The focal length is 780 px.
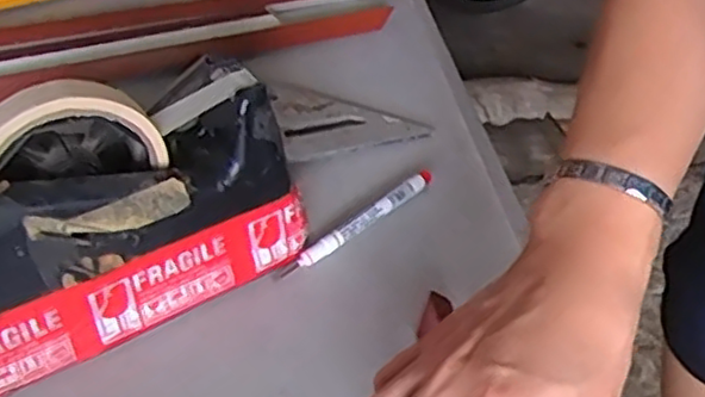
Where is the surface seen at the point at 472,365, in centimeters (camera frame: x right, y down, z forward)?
(4.8, 6.7, 31.3)

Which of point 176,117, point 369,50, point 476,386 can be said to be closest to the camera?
point 476,386

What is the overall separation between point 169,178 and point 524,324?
183 mm

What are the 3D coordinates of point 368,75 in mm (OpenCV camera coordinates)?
(13, -98, 616)

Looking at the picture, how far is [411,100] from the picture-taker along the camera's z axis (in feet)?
1.911

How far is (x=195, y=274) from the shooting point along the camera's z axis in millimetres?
414

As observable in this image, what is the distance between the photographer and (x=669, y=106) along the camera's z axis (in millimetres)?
337

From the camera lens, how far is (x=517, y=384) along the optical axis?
0.989 feet

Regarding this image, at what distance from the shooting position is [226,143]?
1.307 feet

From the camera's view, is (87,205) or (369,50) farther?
(369,50)

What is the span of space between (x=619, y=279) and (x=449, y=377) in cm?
8.3

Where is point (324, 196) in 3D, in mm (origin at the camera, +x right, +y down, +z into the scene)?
(-18, -2, 503)

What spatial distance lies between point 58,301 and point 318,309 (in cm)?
13.7

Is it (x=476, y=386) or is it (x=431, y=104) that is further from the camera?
(x=431, y=104)

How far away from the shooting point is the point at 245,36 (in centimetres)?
62.8

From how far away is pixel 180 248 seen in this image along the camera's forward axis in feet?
1.312

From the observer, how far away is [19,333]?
367 millimetres

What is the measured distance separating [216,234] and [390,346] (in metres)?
0.109

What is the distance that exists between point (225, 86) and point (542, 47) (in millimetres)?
1976

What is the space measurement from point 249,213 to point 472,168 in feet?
0.579

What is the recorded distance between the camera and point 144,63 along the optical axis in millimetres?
611

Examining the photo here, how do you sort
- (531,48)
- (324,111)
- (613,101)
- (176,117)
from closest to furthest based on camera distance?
(613,101)
(176,117)
(324,111)
(531,48)
